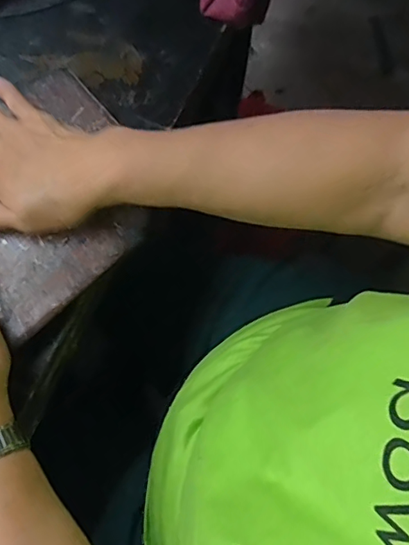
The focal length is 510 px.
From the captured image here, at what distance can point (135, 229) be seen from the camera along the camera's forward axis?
38.6 cm

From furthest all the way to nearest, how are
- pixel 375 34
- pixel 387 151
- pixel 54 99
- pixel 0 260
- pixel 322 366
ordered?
pixel 375 34, pixel 54 99, pixel 0 260, pixel 387 151, pixel 322 366

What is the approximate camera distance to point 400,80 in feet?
4.688

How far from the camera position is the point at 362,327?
286 millimetres

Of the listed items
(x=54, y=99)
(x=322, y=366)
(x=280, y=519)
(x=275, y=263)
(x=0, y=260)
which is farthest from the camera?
(x=275, y=263)

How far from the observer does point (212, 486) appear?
0.982ft

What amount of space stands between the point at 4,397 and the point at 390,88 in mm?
1409

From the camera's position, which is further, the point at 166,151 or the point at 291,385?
the point at 166,151

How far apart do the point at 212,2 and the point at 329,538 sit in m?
0.422

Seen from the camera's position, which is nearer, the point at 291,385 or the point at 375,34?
the point at 291,385

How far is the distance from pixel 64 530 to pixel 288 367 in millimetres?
173

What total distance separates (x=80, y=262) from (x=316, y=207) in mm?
173

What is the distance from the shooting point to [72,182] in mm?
337

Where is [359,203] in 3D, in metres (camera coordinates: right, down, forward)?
(0.100, -0.045, 0.351)

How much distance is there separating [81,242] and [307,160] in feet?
0.561

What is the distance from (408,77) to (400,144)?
125.6 cm

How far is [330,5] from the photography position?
1.383 m

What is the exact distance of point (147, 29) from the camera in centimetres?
45.9

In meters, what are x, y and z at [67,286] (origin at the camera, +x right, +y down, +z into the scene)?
(-0.103, 0.011, 0.368)

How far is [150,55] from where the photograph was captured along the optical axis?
0.452 meters

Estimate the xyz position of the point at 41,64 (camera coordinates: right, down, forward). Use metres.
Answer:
(-0.146, -0.185, 0.437)

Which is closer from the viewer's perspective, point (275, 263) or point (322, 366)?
point (322, 366)

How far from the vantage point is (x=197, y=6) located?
18.39 inches
